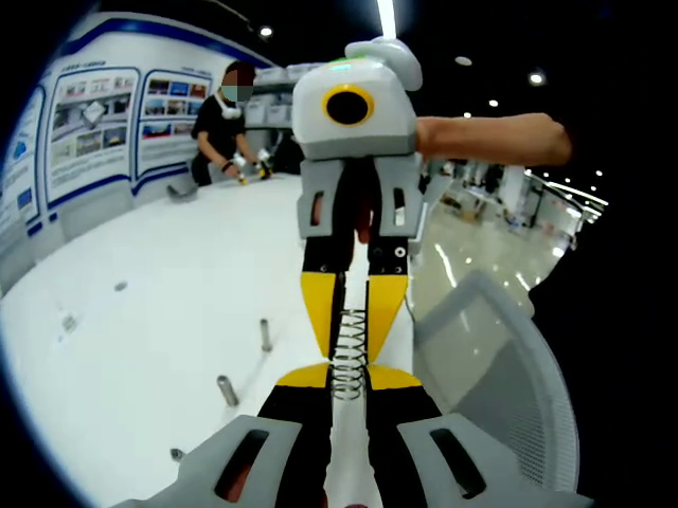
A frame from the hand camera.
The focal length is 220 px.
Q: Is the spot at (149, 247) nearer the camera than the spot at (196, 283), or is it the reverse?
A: spot at (196, 283)
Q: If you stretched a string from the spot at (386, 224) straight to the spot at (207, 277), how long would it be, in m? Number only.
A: 0.431
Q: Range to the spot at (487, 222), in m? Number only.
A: 4.795
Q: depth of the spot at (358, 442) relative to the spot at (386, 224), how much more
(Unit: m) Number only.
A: 0.071
